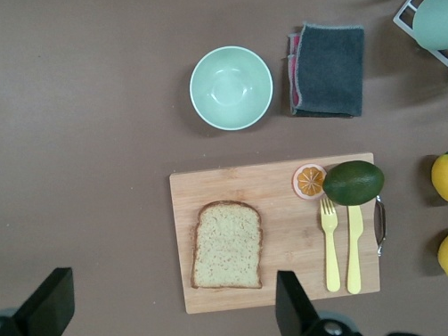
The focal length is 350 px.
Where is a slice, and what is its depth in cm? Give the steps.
Pixel: (227, 245)
Edges: (226, 200), (226, 287)
Size in the image = 287 - 200 = 87 px
Physical size ≈ 14.6 cm
Distance from the camera = focal length * physical size / size in the image = 350 * 14.6 / 87 = 58.7 cm
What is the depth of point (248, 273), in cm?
56.5
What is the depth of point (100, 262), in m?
0.58
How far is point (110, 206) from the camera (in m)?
0.57
